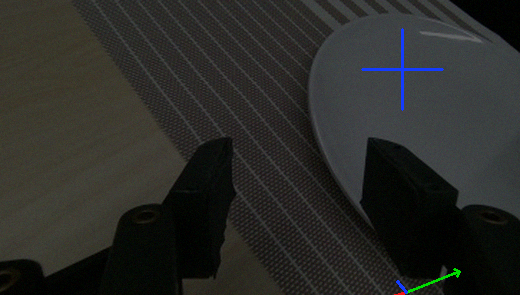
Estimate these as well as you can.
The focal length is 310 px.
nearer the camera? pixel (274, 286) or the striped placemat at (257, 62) pixel (274, 286)
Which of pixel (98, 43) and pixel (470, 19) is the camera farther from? pixel (470, 19)
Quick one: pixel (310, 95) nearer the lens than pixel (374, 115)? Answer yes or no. yes
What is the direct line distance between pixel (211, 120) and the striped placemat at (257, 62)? roughly 0.058 metres
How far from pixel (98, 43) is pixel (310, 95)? roughly 0.133 metres
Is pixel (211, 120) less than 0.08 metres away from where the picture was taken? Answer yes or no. no
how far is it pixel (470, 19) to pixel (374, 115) roughly 0.183 metres
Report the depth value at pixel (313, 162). roughly 0.175 metres
